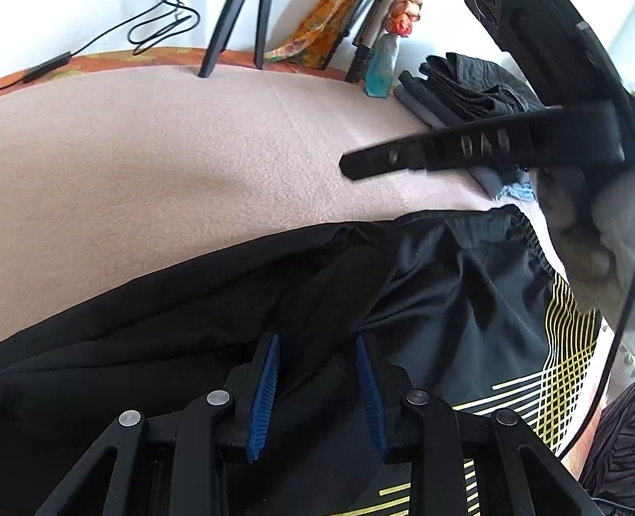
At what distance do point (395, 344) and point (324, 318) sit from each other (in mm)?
43

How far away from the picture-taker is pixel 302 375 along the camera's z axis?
0.12 metres

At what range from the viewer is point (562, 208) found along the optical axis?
0.349ft

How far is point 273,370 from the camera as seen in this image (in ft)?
0.33

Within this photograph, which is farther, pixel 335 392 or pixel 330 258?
pixel 330 258

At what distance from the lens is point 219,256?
13.7cm

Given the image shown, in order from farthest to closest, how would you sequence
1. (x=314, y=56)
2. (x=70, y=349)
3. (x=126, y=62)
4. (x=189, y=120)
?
(x=314, y=56), (x=126, y=62), (x=189, y=120), (x=70, y=349)

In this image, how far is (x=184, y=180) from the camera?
173mm

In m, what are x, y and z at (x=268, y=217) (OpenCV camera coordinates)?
(-0.030, -0.025, 0.179)

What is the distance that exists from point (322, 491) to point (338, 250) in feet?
0.40

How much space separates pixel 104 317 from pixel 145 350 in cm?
2.5

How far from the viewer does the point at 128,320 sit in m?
0.11

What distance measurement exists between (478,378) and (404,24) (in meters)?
0.43

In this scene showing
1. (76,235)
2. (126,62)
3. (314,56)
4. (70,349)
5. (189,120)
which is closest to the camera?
(70,349)

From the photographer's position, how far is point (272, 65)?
34.8 cm

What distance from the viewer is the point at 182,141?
19.4 centimetres

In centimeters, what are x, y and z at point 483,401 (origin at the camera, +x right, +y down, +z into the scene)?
(10.2, 8.8, 14.8)

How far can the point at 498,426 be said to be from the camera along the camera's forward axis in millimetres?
57

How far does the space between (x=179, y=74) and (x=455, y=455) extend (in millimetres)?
367

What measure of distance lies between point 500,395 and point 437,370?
0.06 metres

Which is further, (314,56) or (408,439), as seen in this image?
(314,56)

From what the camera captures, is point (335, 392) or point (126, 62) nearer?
point (335, 392)

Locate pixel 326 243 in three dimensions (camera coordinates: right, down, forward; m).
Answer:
(0.005, -0.008, 0.165)
